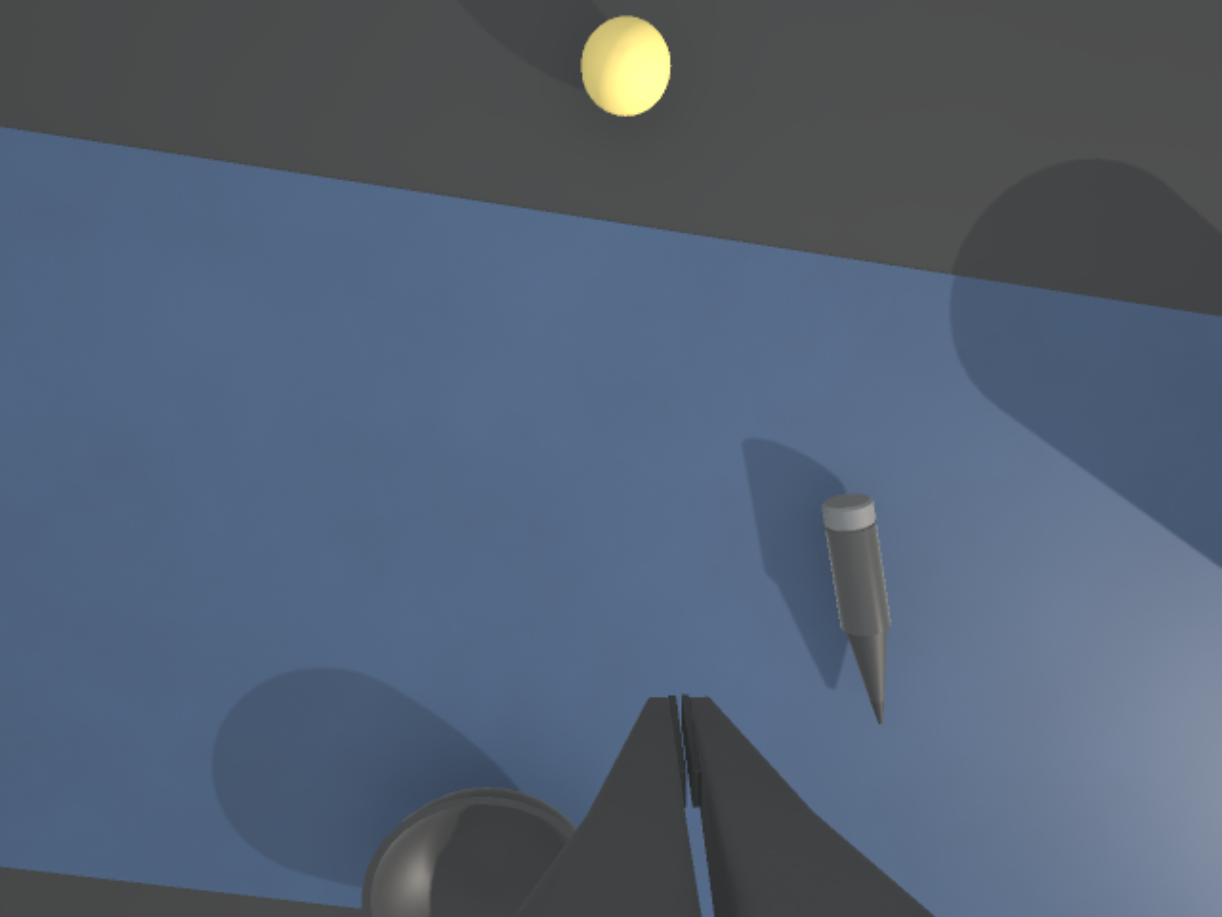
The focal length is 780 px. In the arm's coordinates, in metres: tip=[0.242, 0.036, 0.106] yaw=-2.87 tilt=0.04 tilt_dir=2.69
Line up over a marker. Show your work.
Marker: at (860, 587)
Where the gripper would land: (646, 537)
Offset right in the picture ≈ 0.071 m
Offset up in the picture ≈ -0.014 m
Picture right, in the arm's axes = (cos(yaw), sin(yaw)) = (cos(-2.87), sin(-2.87)) = (-0.963, -0.268)
Picture up, in the arm's axes = (-sin(yaw), cos(yaw)) = (0.268, -0.963)
Move = offset right × picture right + offset up × picture up = 0.071 × (-0.963, -0.268) + (-0.014) × (0.268, -0.963) = (-0.072, -0.006) m
Goal = tip + move = (0.242, 0.036) + (-0.072, -0.006) = (0.170, 0.030) m
Distance to move = √((-0.072)² + (-0.006)²) = 0.072 m
Lined up to begin with (within 0.02 m)? 0.072 ≥ 0.02, so no
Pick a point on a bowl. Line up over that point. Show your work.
Bowl: at (464, 856)
Where the gripper would land: (646, 537)
Offset right in the picture ≈ -0.070 m
Offset up in the picture ≈ -0.125 m
Picture right, in the arm's axes = (cos(yaw), sin(yaw)) = (cos(-2.87), sin(-2.87)) = (-0.963, -0.268)
Picture up, in the arm's axes = (-sin(yaw), cos(yaw)) = (0.268, -0.963)
Move = offset right × picture right + offset up × picture up = -0.070 × (-0.963, -0.268) + (-0.125) × (0.268, -0.963) = (0.034, 0.139) m
Goal = tip + move = (0.242, 0.036) + (0.034, 0.139) = (0.276, 0.175) m
Distance to move = √(0.034² + 0.139²) = 0.143 m
Lined up to begin with (within 0.02 m)? 0.143 ≥ 0.02, so no
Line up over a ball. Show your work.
Ball: at (625, 65)
Where the gripper would land: (646, 537)
Offset right in the picture ≈ -0.006 m
Offset up in the picture ≈ 0.147 m
Picture right, in the arm's axes = (cos(yaw), sin(yaw)) = (cos(-2.87), sin(-2.87)) = (-0.963, -0.268)
Picture up, in the arm's axes = (-sin(yaw), cos(yaw)) = (0.268, -0.963)
Move = offset right × picture right + offset up × picture up = -0.006 × (-0.963, -0.268) + 0.147 × (0.268, -0.963) = (0.045, -0.140) m
Goal = tip + move = (0.242, 0.036) + (0.045, -0.140) = (0.287, -0.104) m
Distance to move = √(0.045² + (-0.140)²) = 0.147 m
Lined up to begin with (within 0.02 m)? 0.147 ≥ 0.02, so no
